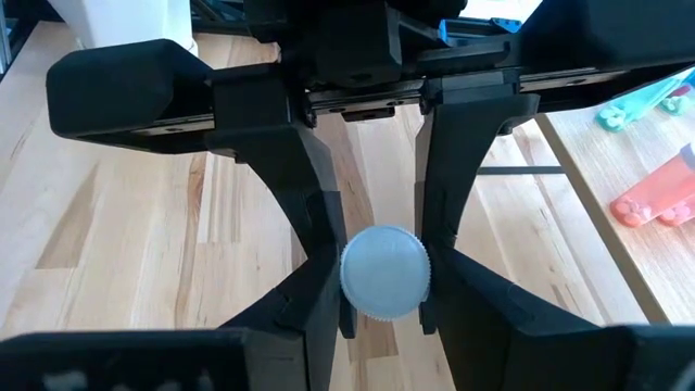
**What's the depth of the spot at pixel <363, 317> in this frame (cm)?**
The spot at pixel <363, 317> sits 31.4 cm from the camera.

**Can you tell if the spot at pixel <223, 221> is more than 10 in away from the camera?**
yes

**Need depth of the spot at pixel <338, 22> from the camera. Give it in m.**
In camera coordinates, the spot at pixel <338, 22> has a depth of 0.094 m.

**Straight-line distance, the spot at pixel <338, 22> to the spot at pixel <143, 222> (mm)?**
The Euclidean distance from the spot at pixel <338, 22> to the spot at pixel <143, 222> measures 313 mm.

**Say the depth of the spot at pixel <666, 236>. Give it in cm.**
The camera is separated from the spot at pixel <666, 236> by 23.3 cm.

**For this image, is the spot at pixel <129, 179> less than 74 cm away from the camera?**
yes

